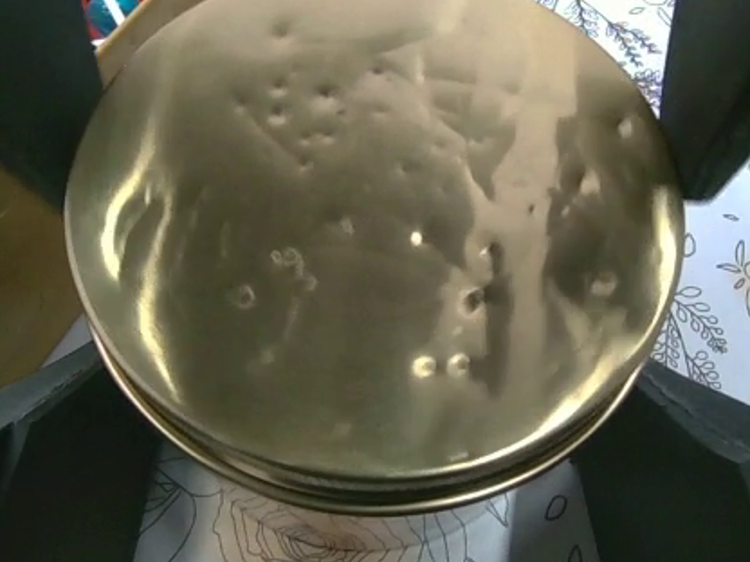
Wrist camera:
<question>What left-right shift would put the TCP in line with the lid?</question>
<answer>Right: 0.2 cm.</answer>
